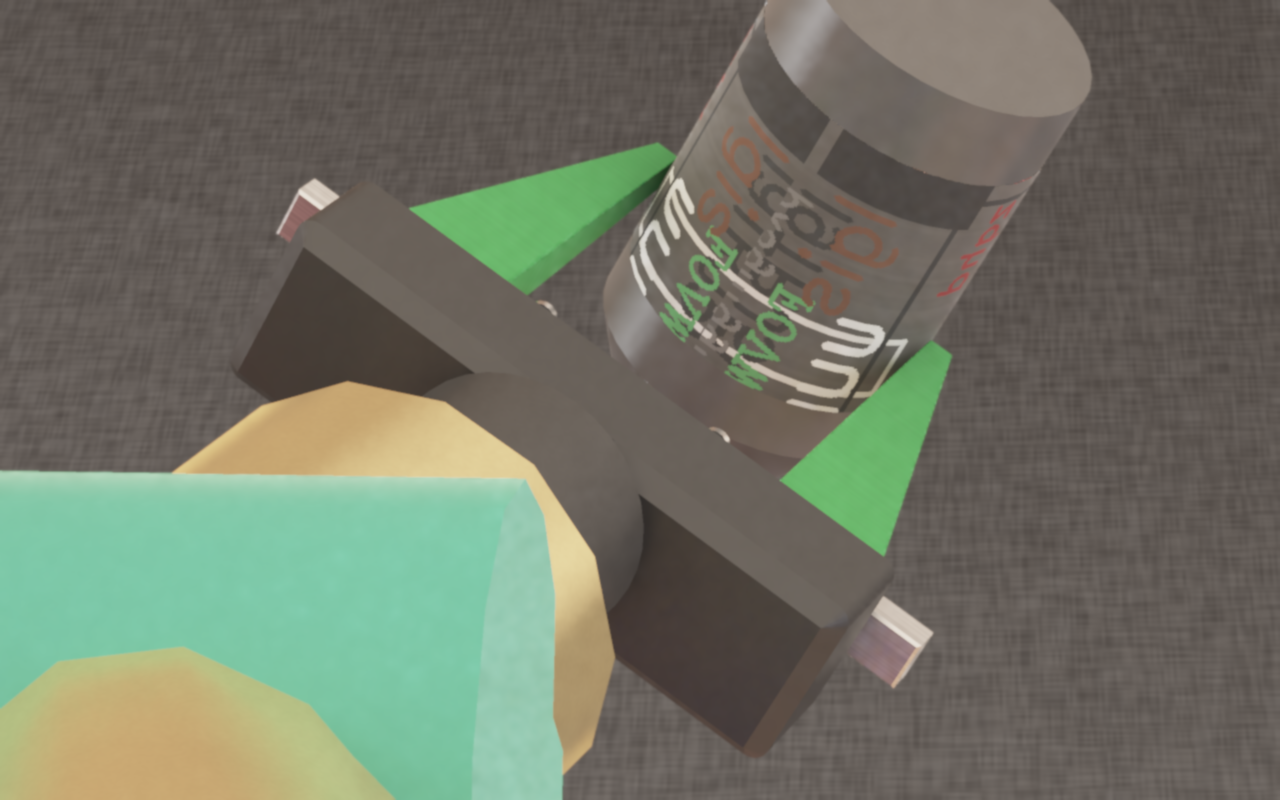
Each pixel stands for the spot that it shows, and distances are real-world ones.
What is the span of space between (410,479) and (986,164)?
0.176 meters

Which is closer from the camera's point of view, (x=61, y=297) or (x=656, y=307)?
(x=656, y=307)

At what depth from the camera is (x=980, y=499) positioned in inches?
109.00

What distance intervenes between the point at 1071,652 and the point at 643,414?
6.410 feet

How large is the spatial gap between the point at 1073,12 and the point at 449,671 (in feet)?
8.813

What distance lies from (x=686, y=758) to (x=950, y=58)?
1847 millimetres

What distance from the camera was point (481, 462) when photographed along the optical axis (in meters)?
0.651

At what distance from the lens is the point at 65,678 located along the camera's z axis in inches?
22.59

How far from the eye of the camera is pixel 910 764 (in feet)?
8.439

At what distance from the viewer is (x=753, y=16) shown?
10.637ft

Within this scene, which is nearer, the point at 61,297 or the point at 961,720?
the point at 961,720

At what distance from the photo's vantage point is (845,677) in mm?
2638

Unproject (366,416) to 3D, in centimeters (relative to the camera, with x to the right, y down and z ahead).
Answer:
(-3.9, 0.2, 65.4)

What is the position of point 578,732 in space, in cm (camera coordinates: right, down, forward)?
(-0.9, 4.8, 66.1)

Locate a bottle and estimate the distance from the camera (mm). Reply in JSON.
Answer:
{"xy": [836, 206], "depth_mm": 762}

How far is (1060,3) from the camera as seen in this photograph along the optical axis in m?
3.234

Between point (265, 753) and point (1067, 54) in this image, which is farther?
point (1067, 54)

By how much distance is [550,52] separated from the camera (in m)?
3.217
